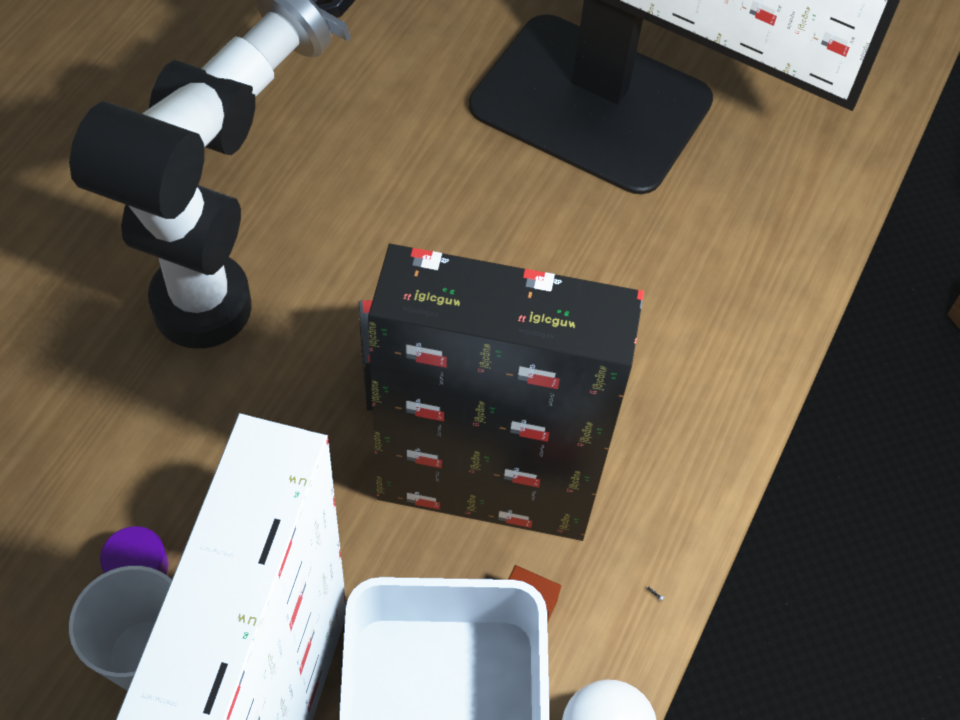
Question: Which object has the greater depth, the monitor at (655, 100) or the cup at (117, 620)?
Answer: The monitor

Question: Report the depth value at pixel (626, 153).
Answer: Approximately 136.3 cm

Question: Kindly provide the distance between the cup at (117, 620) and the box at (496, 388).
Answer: Approximately 37.3 cm

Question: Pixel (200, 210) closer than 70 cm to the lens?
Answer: No

